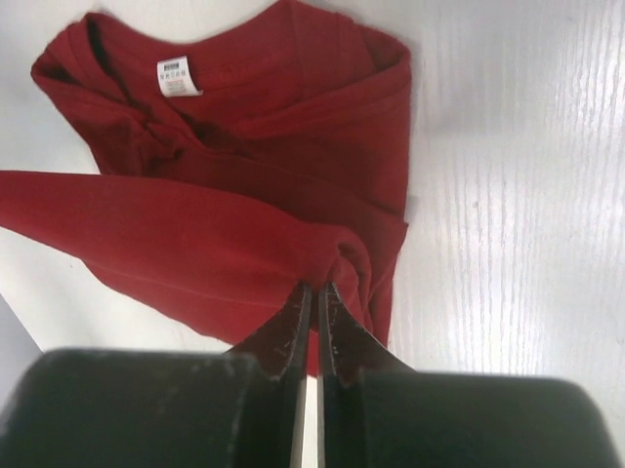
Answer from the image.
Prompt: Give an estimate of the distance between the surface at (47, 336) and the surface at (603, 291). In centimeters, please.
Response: 67.9

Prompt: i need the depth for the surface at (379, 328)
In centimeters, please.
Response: 25.8

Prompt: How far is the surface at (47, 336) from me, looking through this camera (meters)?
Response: 0.563

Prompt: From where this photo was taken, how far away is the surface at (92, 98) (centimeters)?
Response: 26.4

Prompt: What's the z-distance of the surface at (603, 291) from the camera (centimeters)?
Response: 20.3

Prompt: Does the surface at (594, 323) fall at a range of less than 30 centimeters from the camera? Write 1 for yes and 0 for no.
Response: 1

